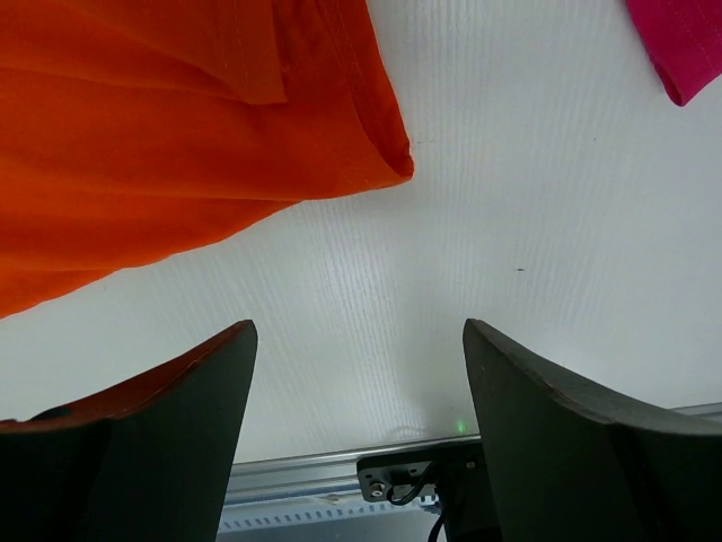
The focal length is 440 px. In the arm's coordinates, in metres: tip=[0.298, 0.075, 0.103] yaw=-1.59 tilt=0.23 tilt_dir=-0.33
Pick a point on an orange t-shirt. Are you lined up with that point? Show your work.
Orange t-shirt: pixel (164, 123)
Where the gripper would land: (346, 197)
Gap right in the picture ≈ -0.078 m
Gap up in the picture ≈ 0.043 m
Picture right, in the arm's axes = (cos(yaw), sin(yaw)) = (cos(-1.59), sin(-1.59)) = (-0.019, -1.000)
Picture up, in the arm's axes = (-sin(yaw), cos(yaw)) = (1.000, -0.019)
Move = gap right × picture right + gap up × picture up = -0.078 × (-0.019, -1.000) + 0.043 × (1.000, -0.019) = (0.044, 0.077) m
Goal = tip + move = (0.298, 0.075) + (0.044, 0.077) = (0.342, 0.152) m
Distance to move = √(0.044² + 0.077²) = 0.089 m
Lined up (within 0.02 m)? 0.089 ≥ 0.02, so no
